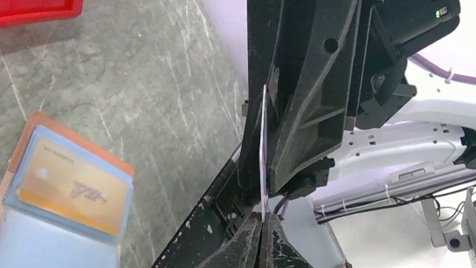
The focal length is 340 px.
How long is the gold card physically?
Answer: Roughly 8 cm.
